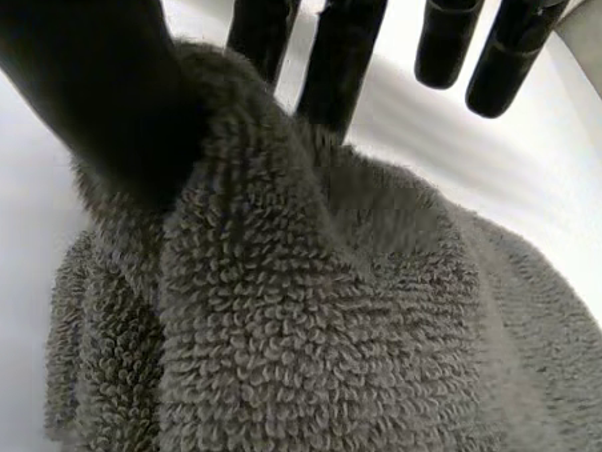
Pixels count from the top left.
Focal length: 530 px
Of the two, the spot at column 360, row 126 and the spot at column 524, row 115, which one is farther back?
the spot at column 524, row 115
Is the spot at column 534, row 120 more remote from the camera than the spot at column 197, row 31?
yes
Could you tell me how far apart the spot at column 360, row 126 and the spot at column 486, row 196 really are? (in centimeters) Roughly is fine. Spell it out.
eleven centimetres
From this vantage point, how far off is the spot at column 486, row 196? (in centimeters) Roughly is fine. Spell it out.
thirty-seven centimetres
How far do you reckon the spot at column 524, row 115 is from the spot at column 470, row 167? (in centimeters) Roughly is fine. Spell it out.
sixteen centimetres
